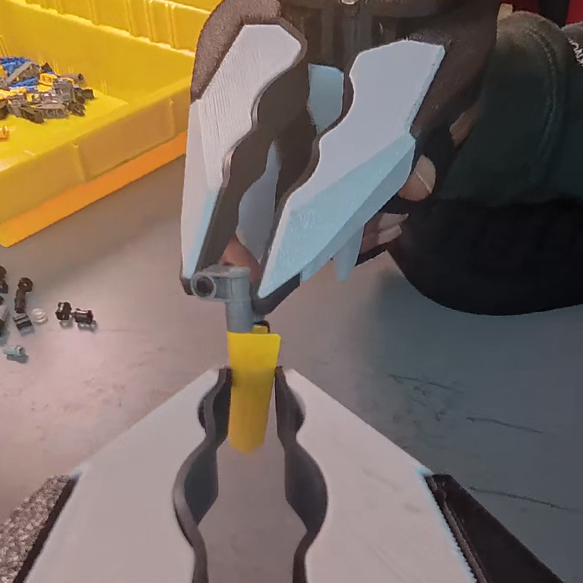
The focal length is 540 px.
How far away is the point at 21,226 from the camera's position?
0.340m

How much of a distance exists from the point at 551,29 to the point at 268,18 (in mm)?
157

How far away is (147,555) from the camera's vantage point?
2.83 inches

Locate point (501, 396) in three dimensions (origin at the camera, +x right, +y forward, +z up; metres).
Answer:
(0.097, 0.251, -0.052)

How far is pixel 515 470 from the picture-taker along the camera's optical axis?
0.714 feet

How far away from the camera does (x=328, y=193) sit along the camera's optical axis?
0.506 ft

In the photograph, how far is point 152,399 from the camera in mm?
247

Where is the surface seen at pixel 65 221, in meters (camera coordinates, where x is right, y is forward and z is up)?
(-0.149, 0.368, 0.039)

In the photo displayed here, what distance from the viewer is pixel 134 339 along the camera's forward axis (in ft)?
0.919

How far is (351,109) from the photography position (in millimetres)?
175

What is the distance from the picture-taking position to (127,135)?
367 mm

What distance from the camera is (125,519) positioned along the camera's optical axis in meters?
0.079

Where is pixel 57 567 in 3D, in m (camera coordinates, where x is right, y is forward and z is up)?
(-0.034, 0.069, -0.040)
